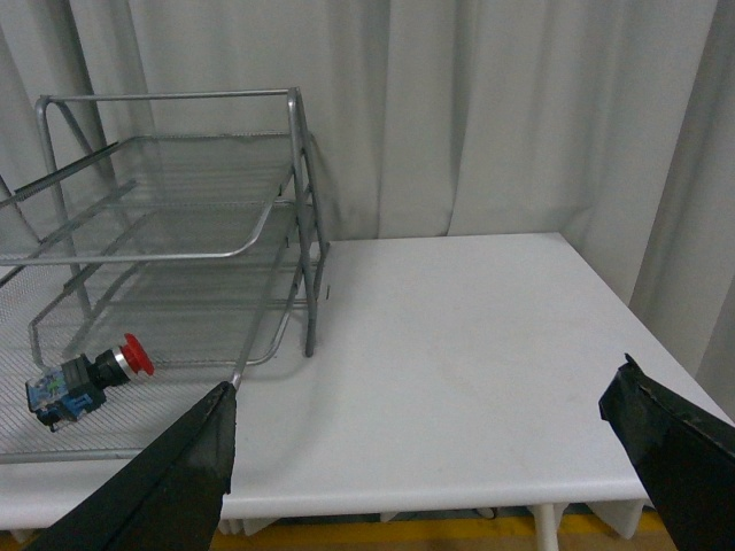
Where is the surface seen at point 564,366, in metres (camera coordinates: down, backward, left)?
(0.093, -0.493, -0.213)

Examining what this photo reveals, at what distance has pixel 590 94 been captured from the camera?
64.7 centimetres

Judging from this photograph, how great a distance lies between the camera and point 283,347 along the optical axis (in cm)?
53.3

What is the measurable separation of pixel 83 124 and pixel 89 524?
2.317ft

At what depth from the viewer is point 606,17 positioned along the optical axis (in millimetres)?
595

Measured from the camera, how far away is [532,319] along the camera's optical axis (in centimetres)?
56.8

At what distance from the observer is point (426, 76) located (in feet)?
2.037

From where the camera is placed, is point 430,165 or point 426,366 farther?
point 430,165

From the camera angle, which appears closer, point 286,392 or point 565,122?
point 286,392

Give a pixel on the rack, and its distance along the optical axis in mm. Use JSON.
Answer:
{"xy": [302, 219], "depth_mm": 521}

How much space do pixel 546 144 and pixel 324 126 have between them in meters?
0.330

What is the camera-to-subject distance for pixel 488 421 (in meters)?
0.429

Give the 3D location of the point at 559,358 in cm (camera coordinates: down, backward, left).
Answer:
(8.6, -50.5, -21.2)

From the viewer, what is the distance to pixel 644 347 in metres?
0.515

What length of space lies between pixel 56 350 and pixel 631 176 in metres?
0.780

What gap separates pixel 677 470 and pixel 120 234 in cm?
55.3

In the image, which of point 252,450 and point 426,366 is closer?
point 252,450

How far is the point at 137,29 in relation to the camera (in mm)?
575
